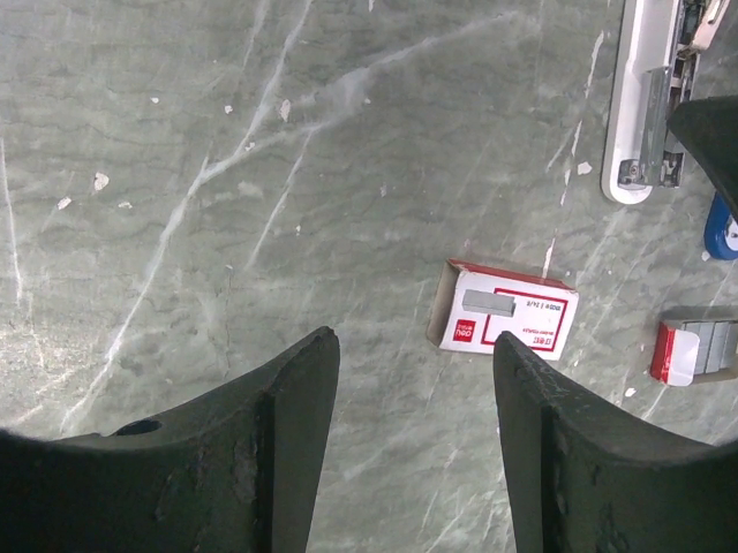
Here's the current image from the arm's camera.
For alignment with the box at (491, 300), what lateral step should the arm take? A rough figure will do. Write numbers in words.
Right: thirty-one millimetres
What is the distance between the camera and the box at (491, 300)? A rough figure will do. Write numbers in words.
Two hundred twenty-five millimetres
